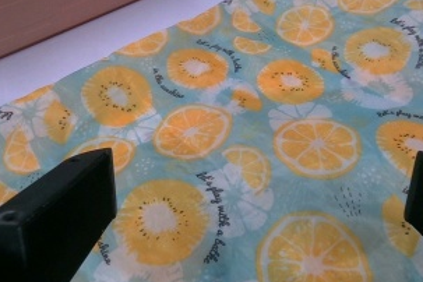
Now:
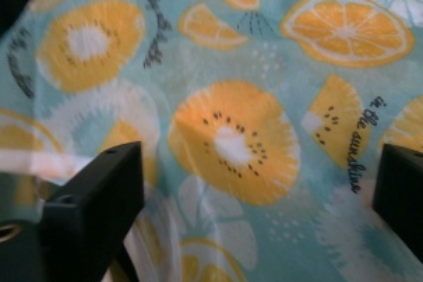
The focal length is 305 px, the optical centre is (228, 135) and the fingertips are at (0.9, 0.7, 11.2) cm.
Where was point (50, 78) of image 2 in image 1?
out of view
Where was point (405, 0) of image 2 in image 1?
[134, 129]
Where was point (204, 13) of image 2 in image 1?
out of view
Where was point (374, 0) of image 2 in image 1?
[116, 136]
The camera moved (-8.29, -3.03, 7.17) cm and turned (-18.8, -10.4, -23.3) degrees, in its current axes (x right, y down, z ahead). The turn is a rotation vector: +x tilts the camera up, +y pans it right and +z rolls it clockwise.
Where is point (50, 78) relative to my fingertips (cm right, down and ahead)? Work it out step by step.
Same point in image 1: out of view, so can't triangulate
Depth ≈ 10.8 cm
Right of the camera = (x - centre x) × depth / focal length = (50 - 228) × 10.8 / 305 = -6.3 cm
Down from the camera = (y - centre y) × depth / focal length = (78 - 135) × 10.8 / 305 = -2.0 cm
From the fingertips = (right, down, depth) - fingertips = (-6.3, -2.0, 10.8) - (0.9, 0.7, 11.2) = (-7.2, -2.7, -0.4) cm
Between the fingers? no
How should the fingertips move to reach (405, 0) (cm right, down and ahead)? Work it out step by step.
Same point in image 1: (134, 129)
Lens distortion: small
With the camera's turn undone = (134, 129) rotated by (18.8, 10.4, 23.3) degrees = (217, 1)
Shift in x = 217 - 405 = -188 px
Pixels from centre = 217 - 228 = -11 px
Depth = (focal length × move right - pixels from centre × move ahead) / shift = (305 × (-8.29) - (-11) × 7.17) / (-188) = (-2528.45 - (-78.87)) / (-188) = -2449.58 / (-188) = 13.0 cm
Right of the camera = (x - centre x) × depth / focal length = (405 - 228) × 13.0 / 305 = 7.5 cm
Down from the camera = (y - centre y) × depth / focal length = (0 - 135) × 13.0 / 305 = -5.8 cm
From the fingertips = (right, down, depth) - fingertips = (7.5, -5.8, 13.0) - (0.9, 0.7, 11.2) = (6.6, -6.5, 1.8) cm
Between the fingers? no
